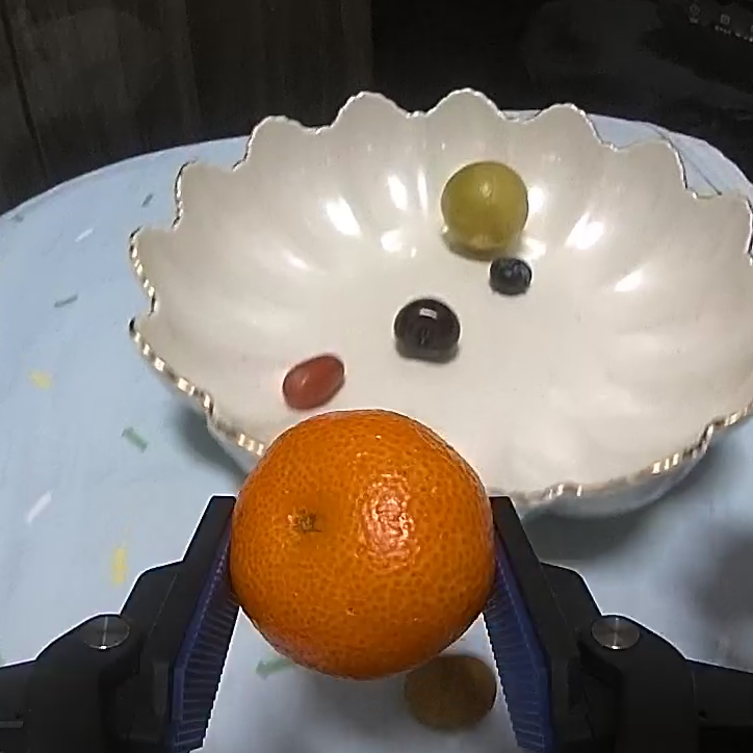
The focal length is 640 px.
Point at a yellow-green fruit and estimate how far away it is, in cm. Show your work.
Position in the image: (484, 198)
Edges: (485, 161), (485, 253)
Apparent size = 253 - 161 = 92 px
True size ≈ 4.9 cm
Depth = focal length · true size / apparent size = 640 · 4.9 / 92 = 34.1 cm
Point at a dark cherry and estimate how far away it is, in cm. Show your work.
Position in the image: (426, 330)
Edges: (394, 329), (459, 329)
Apparent size = 459 - 394 = 65 px
True size ≈ 2.9 cm
Depth = focal length · true size / apparent size = 640 · 2.9 / 65 = 28.6 cm
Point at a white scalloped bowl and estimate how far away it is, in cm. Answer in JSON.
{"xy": [582, 390], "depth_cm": 27.0}
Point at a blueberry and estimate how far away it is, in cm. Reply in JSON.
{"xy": [508, 274], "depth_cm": 31.3}
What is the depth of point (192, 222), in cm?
29.7
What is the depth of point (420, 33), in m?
0.641
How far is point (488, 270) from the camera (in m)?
0.334
